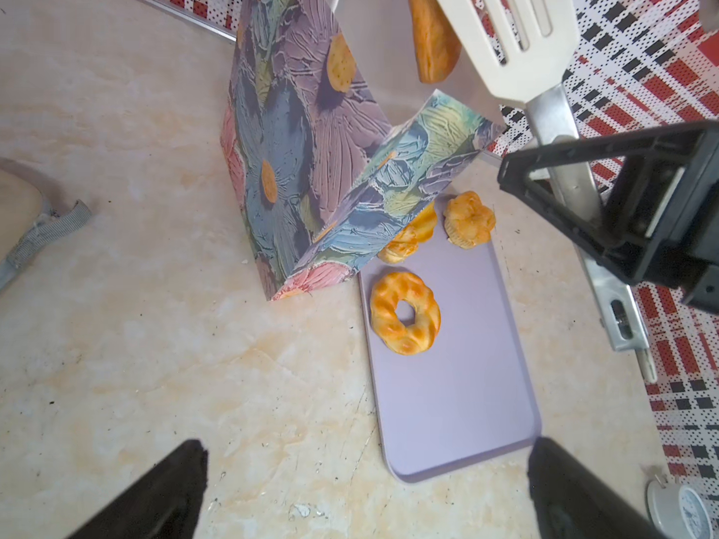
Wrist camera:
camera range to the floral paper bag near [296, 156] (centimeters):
24.2
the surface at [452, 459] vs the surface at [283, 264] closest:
surface at [283, 264]
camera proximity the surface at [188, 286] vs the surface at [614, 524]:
surface at [614, 524]
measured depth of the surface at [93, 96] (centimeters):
37.8
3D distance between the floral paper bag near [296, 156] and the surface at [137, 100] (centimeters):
28.9
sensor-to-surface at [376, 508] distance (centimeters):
35.4
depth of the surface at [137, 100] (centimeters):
39.8
